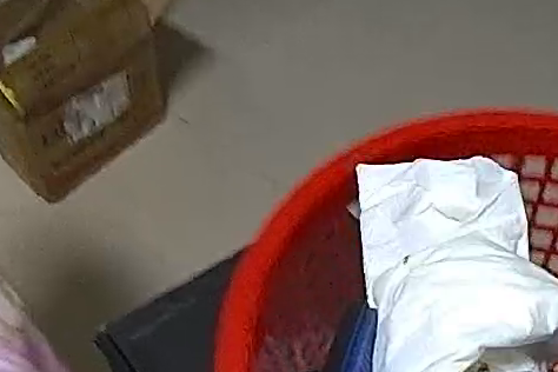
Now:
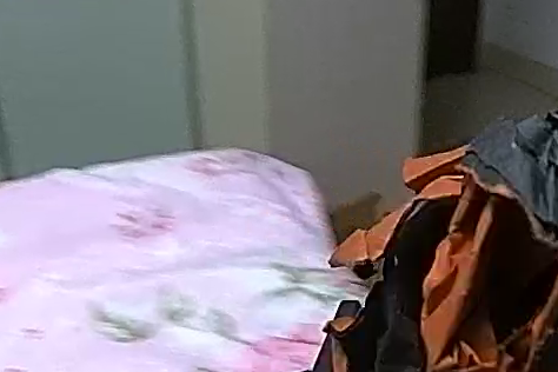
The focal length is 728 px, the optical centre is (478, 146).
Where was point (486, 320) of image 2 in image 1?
moved
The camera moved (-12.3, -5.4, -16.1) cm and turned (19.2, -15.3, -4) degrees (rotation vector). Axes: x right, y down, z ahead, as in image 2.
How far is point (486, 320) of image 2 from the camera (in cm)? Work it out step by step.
Match in image 1: it moved, so can't triangulate
Depth by eye ≈ 9.1 cm
